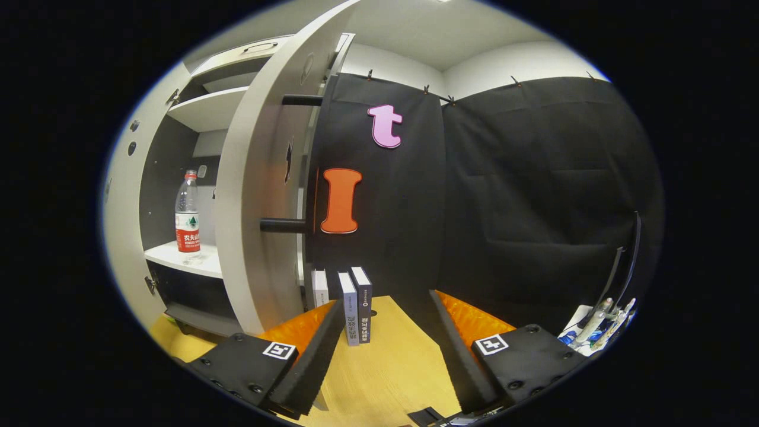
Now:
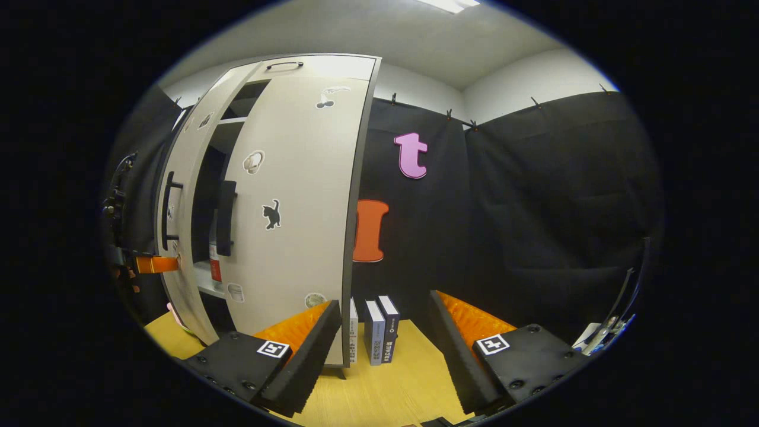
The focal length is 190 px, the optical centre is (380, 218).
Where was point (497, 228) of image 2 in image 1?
[475, 199]
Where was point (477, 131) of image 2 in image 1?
[454, 106]
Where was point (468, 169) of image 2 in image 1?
[444, 141]
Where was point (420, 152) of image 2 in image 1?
[394, 122]
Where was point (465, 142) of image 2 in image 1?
[442, 115]
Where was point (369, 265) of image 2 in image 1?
[341, 236]
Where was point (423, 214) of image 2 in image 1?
[397, 184]
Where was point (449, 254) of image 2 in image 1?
[425, 227]
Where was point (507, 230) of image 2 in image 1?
[485, 202]
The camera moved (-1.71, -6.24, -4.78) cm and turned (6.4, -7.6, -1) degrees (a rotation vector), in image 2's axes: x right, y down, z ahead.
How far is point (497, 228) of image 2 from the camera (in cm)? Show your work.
In image 1: (475, 199)
Lens distortion: too large to triangulate
Estimated depth ≈ 87.8 cm
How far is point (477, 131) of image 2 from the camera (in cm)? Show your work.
In image 1: (454, 106)
Lens distortion: too large to triangulate
Estimated depth ≈ 104.6 cm
